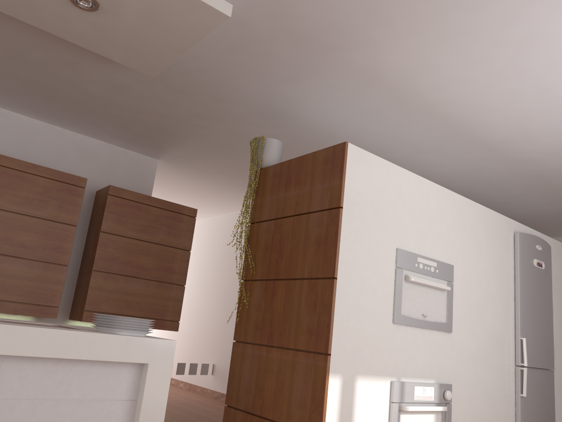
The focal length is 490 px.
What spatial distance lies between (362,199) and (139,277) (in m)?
2.45

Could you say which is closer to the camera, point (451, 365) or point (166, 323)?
point (451, 365)

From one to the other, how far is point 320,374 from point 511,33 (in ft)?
6.63

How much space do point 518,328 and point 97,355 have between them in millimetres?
3213

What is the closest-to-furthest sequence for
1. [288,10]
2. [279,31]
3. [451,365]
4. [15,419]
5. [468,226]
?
[15,419] < [288,10] < [279,31] < [451,365] < [468,226]

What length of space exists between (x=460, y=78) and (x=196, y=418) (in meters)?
3.87

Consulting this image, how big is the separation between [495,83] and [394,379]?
189cm

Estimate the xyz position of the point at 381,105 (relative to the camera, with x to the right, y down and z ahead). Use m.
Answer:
(0.70, -0.74, 3.42)

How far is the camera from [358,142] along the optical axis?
4.07 meters

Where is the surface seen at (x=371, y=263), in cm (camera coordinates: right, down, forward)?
(53, 31, 284)

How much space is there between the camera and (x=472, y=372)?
3357 mm

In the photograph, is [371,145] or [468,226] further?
[371,145]

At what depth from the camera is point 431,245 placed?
10.6 feet

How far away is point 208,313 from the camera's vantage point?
6813mm

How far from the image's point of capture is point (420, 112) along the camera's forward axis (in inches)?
136

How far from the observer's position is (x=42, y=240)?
3.95m

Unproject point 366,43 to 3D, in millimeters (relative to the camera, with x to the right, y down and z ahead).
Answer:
(479, -940, 2729)

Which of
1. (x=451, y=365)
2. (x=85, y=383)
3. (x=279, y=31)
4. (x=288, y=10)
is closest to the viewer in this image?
(x=85, y=383)

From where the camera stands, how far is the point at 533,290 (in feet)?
12.9

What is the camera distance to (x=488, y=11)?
2373mm

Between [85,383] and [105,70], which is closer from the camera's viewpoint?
[85,383]

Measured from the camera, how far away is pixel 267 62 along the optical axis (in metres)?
3.04

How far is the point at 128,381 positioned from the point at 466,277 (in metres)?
2.46
